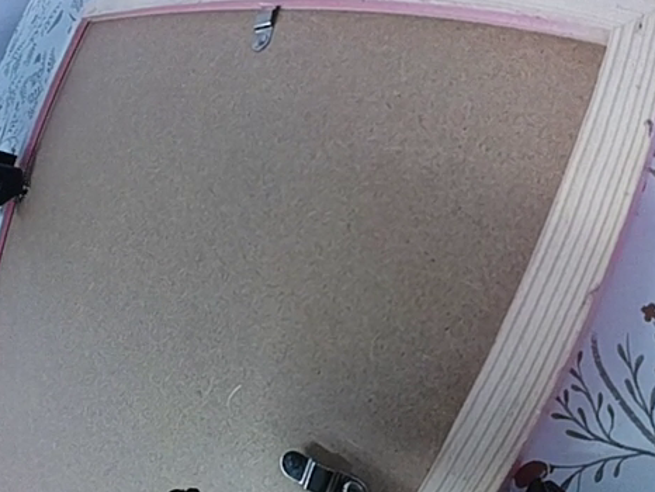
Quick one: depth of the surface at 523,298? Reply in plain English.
Measured from the camera, the surface at 523,298 is 10 cm away.
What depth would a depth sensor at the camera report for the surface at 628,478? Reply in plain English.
Relative to the camera, the surface at 628,478 sits at a depth of 8 cm.
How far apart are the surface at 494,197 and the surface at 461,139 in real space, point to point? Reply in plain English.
Going straight from the surface at 494,197 to the surface at 461,139 covers 2 cm.
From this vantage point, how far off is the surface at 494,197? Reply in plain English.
The estimated depth of the surface at 494,197 from the camera is 11 cm.
